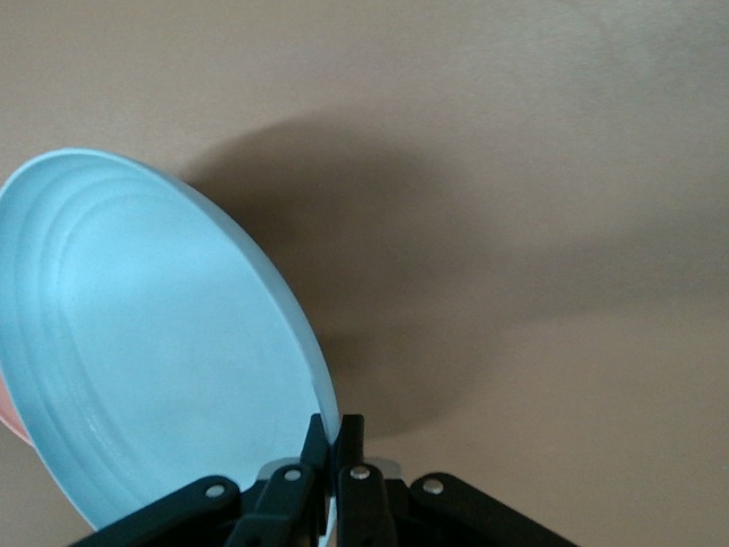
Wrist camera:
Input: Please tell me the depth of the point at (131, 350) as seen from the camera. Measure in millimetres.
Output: 215
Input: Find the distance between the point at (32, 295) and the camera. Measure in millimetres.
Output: 212
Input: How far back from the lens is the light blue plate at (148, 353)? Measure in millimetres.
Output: 212
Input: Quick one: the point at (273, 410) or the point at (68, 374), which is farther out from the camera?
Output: point at (68, 374)
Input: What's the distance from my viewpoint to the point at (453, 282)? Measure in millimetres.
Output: 245
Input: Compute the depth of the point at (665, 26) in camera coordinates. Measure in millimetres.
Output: 193
